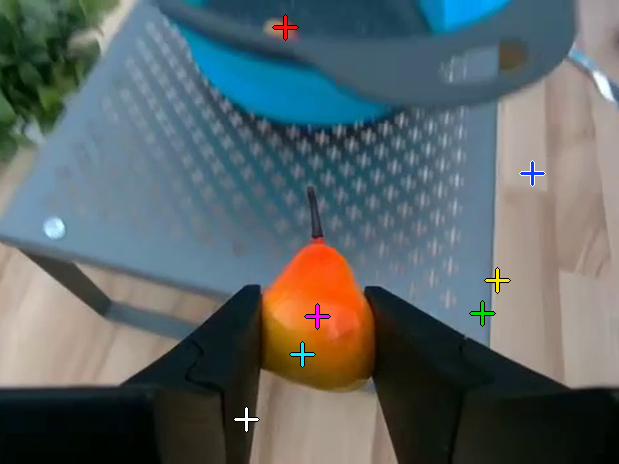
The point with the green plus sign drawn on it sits 189 mm from the camera.
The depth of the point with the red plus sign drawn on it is 237 mm.
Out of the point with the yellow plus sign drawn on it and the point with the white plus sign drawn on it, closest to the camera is the point with the white plus sign drawn on it.
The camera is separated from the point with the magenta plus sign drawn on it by 95 mm.
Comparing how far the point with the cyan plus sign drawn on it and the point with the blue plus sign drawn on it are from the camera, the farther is the point with the blue plus sign drawn on it.
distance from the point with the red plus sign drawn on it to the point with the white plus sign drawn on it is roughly 220 mm
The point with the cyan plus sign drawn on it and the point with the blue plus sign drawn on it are 402 mm apart.
